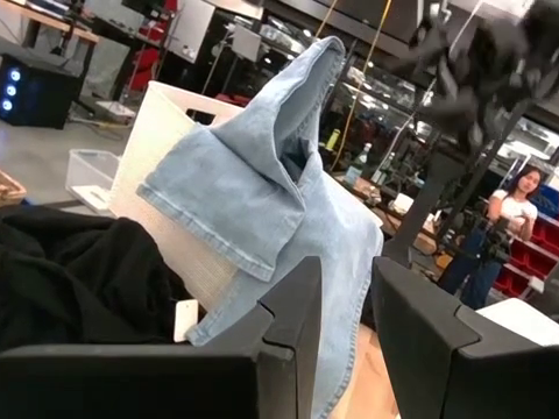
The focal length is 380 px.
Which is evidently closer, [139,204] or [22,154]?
[139,204]

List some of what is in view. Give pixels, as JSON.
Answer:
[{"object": "person", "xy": [506, 221]}]

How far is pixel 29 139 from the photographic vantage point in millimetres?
3377

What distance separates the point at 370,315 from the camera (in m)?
0.76

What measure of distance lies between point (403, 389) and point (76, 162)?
314.9cm

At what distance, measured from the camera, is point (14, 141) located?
319.9 cm

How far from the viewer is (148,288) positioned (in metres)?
0.47

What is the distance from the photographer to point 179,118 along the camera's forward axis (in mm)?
551

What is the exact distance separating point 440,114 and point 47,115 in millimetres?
4091

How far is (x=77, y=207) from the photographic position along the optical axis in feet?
8.76

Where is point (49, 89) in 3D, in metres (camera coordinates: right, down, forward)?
(-2.086, -1.098, 3.600)

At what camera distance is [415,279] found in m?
0.09

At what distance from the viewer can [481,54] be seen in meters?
0.42

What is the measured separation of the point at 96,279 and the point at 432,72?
0.47m

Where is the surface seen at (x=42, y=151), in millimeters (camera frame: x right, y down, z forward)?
(-1939, -473, 3250)

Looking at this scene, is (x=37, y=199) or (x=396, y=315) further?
(x=37, y=199)

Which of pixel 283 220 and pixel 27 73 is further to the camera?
pixel 27 73

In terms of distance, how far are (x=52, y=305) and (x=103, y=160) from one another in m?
2.84
